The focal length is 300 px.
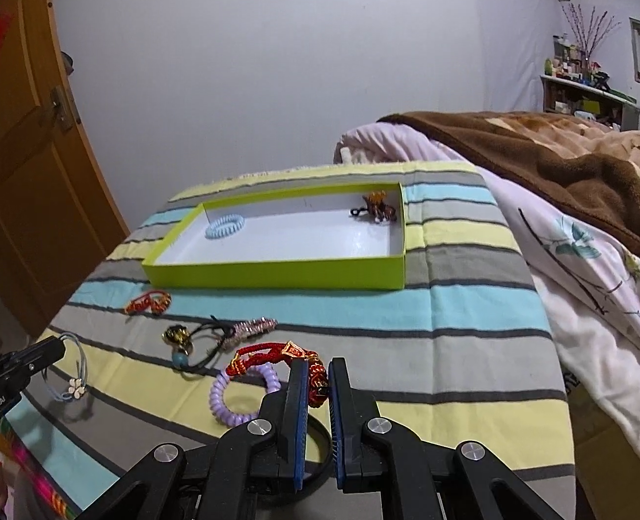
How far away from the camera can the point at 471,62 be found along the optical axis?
52.65 inches

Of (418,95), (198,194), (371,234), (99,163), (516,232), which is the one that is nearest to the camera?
(371,234)

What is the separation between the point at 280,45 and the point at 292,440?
1463 millimetres

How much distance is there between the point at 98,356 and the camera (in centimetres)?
24.3

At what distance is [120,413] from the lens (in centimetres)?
18.4

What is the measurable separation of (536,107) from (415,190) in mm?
2201

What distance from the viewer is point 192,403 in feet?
0.614

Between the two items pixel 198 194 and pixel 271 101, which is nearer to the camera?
pixel 198 194

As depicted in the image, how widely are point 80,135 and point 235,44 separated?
74.4 cm

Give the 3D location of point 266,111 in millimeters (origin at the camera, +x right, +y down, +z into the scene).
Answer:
(-240, -689, 1261)

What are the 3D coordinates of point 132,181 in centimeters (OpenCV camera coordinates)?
(-90.1, -40.3, 123.1)

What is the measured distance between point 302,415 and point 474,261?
23.2 centimetres

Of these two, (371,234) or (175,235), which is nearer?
(371,234)

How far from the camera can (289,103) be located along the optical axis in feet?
4.154

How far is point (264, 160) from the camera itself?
1.382 meters

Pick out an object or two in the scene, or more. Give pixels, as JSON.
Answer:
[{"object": "red cord bracelet", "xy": [267, 354]}, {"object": "wooden door", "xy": [13, 148]}, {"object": "brown blanket", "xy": [586, 168]}, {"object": "blue hair tie", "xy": [77, 371]}]

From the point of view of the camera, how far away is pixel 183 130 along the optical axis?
119.0cm

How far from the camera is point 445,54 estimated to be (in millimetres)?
1283
